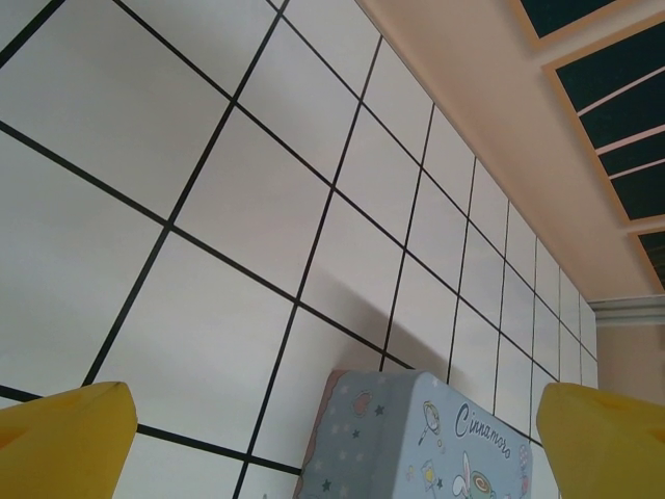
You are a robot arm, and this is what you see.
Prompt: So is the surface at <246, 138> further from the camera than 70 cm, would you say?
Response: nope

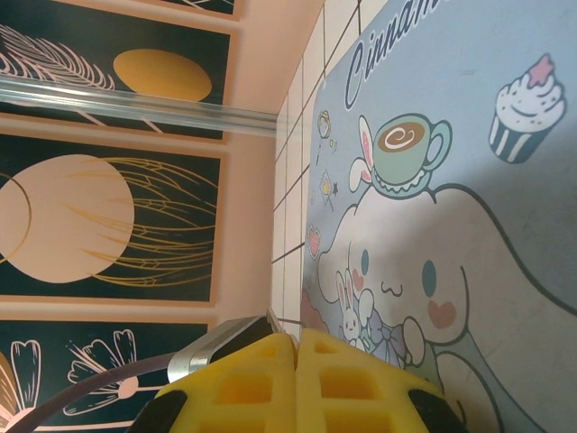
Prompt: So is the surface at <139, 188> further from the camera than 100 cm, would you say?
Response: nope

